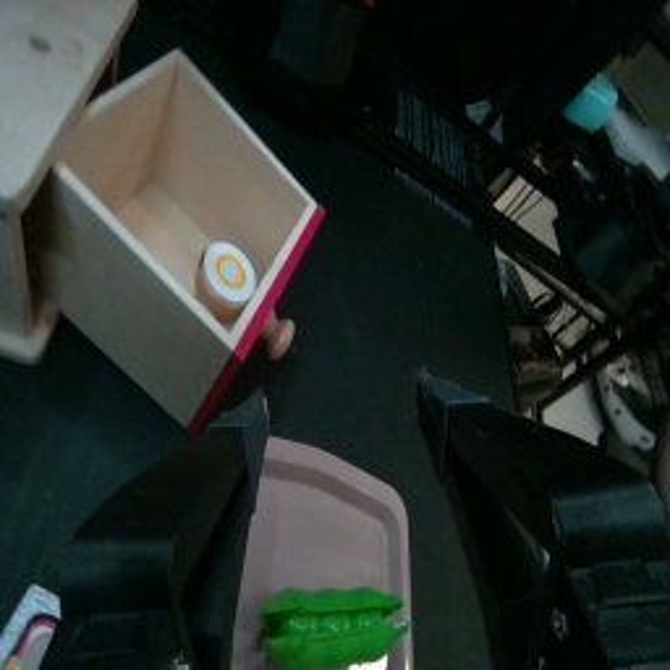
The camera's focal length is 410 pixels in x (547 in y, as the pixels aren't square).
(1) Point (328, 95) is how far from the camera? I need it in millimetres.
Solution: 476
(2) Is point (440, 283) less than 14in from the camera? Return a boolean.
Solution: false
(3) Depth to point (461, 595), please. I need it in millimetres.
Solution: 318
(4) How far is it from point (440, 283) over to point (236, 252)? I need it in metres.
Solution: 0.248
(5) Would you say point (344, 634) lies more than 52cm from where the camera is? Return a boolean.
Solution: false
